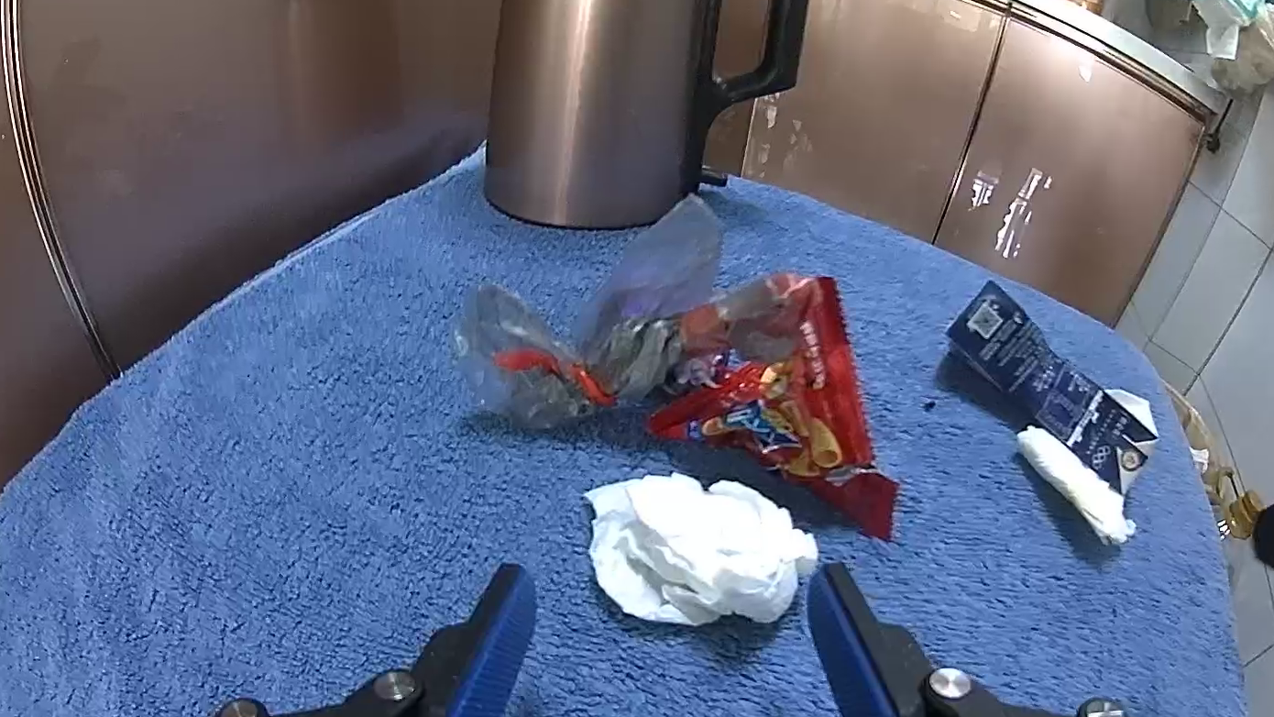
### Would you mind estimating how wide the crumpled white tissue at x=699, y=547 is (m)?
Around 0.043 m.

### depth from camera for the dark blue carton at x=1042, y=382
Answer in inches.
Around 9.4 in.

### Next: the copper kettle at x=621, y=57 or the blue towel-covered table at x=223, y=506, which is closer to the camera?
The blue towel-covered table.

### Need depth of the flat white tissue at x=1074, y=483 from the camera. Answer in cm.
Around 20.4 cm.

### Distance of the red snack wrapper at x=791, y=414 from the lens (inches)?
Around 7.0 in.

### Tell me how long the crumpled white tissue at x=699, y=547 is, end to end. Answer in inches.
Around 2.7 in.

